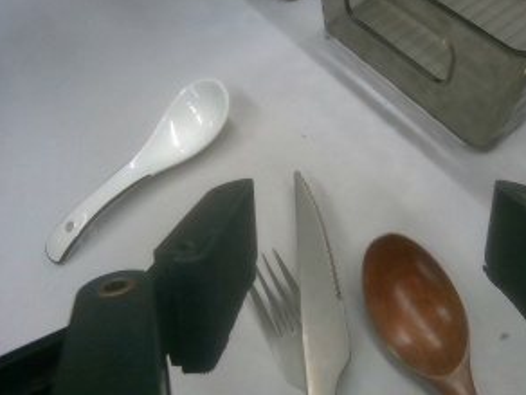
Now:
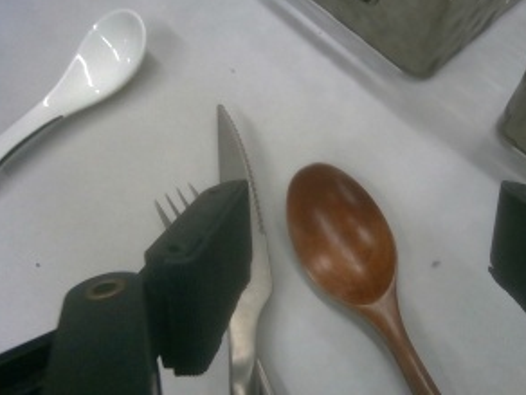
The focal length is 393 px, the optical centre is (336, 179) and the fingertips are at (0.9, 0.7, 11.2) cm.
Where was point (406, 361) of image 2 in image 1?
out of view
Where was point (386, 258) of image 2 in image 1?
[457, 329]
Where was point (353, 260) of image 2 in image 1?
[425, 329]
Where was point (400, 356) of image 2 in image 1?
out of view
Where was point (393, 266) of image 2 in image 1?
[465, 337]
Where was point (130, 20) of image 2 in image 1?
[214, 88]
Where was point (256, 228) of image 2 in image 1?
[333, 293]
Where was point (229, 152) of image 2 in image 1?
[305, 218]
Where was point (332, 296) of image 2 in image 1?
[405, 365]
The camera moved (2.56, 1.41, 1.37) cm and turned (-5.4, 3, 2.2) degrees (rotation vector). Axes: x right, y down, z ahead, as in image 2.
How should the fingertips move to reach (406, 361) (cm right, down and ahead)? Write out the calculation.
Match in image 1: out of view, so can't triangulate
Estimated depth ≈ 15.1 cm
Right of the camera = (x - centre x) * depth / focal length = (406 - 336) * 15.1 / 393 = 2.7 cm
Down from the camera = (y - centre y) * depth / focal length = (361 - 179) * 15.1 / 393 = 7.0 cm
Offset = (right, down, depth) - fingertips = (2.7, 7.0, 15.1) - (0.9, 0.7, 11.2) = (1.8, 6.3, 3.9) cm
Is that point where the fingertips would close? no
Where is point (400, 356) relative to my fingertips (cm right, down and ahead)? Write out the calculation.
Match in image 1: out of view, so can't triangulate
Estimated depth ≈ 15.2 cm
Right of the camera = (x - centre x) * depth / focal length = (400 - 336) * 15.2 / 393 = 2.5 cm
Down from the camera = (y - centre y) * depth / focal length = (356 - 179) * 15.2 / 393 = 6.8 cm
Offset = (right, down, depth) - fingertips = (2.5, 6.8, 15.2) - (0.9, 0.7, 11.2) = (1.6, 6.1, 4.0) cm
Is that point where the fingertips would close? no
